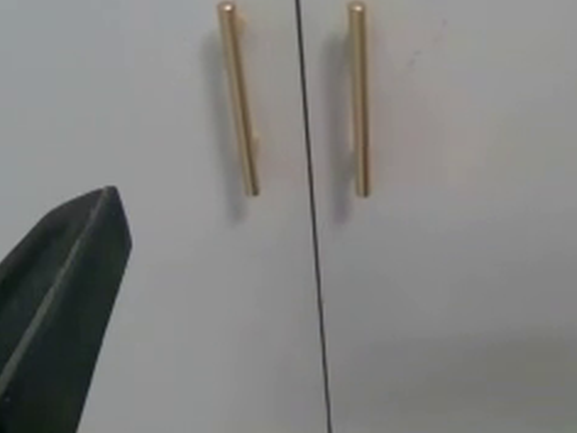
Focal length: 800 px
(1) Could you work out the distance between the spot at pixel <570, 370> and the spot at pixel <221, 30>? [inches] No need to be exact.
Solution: About 17 inches.
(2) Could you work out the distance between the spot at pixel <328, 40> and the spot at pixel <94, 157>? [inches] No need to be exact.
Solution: About 7 inches.
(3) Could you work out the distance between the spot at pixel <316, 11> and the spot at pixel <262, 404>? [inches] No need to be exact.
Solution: About 15 inches.
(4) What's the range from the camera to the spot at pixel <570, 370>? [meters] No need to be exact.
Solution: About 0.69 meters.
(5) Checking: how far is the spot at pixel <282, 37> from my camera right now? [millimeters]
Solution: About 498 millimeters.
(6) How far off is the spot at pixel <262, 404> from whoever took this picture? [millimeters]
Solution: About 730 millimeters.
